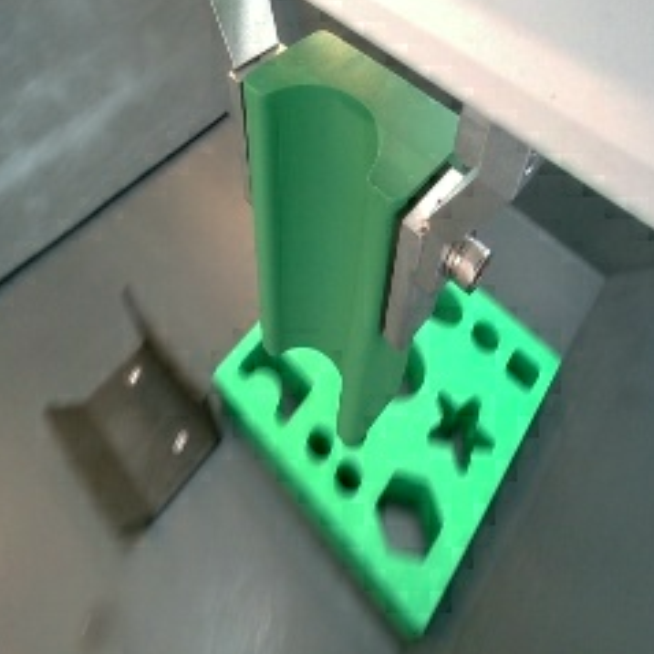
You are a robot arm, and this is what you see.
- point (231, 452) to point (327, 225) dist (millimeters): 291
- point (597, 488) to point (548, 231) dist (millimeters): 277
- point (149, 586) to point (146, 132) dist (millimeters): 412
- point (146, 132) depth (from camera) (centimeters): 54.4
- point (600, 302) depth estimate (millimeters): 488
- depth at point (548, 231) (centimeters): 53.4
